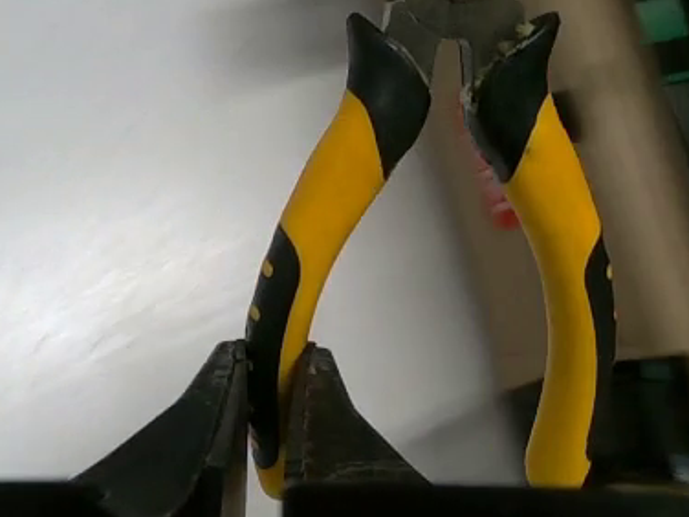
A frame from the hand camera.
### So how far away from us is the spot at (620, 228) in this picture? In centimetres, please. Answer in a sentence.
The spot at (620, 228) sits 27.6cm from the camera.

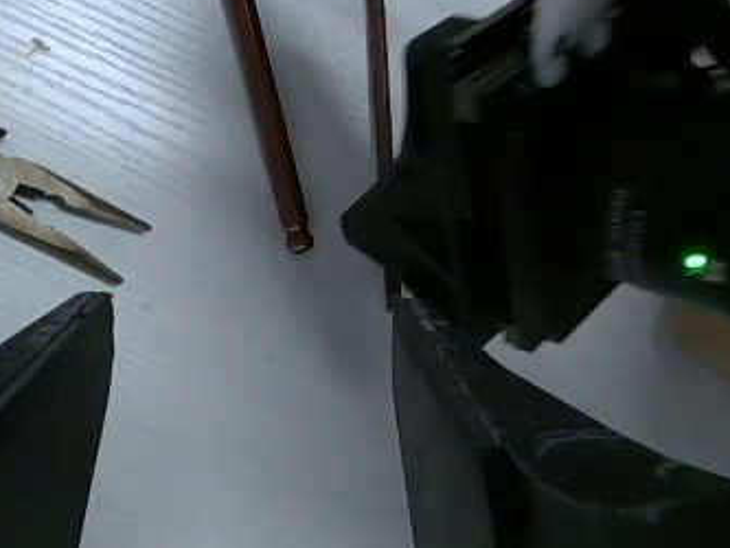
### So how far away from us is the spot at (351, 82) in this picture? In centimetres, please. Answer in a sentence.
The spot at (351, 82) sits 35.2cm from the camera.

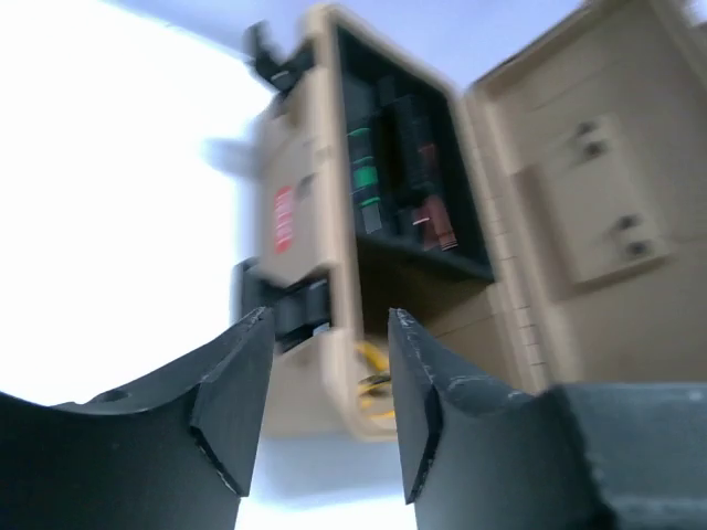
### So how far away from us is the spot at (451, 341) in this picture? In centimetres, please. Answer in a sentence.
The spot at (451, 341) sits 48.8cm from the camera.

